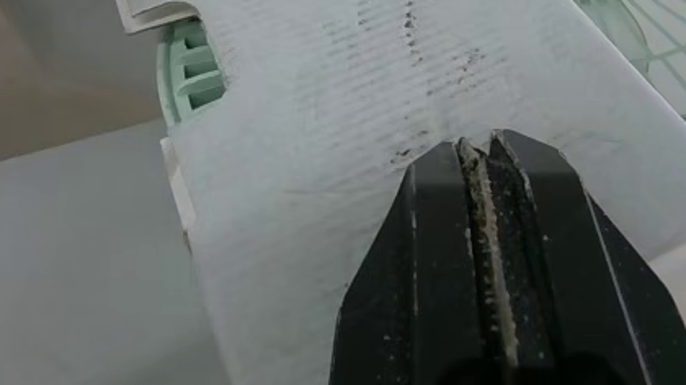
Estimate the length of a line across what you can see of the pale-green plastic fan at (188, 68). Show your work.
True size ≈ 1.2 cm
Edges: (156, 81), (214, 58)
Apparent size = √((214 − 156)² + (81 − 58)²) = 62 px
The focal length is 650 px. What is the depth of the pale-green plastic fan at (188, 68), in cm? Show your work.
Distance from the camera = focal length × true size ÷ apparent size = 650 × 1.2 ÷ 62 = 12.6 cm
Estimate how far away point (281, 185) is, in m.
0.105
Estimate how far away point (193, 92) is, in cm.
12.1
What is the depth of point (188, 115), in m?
0.116
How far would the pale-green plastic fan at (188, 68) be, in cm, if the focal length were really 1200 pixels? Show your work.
Distance from the camera = focal length × true size ÷ apparent size = 1200 × 1.2 ÷ 62 = 23.2 cm
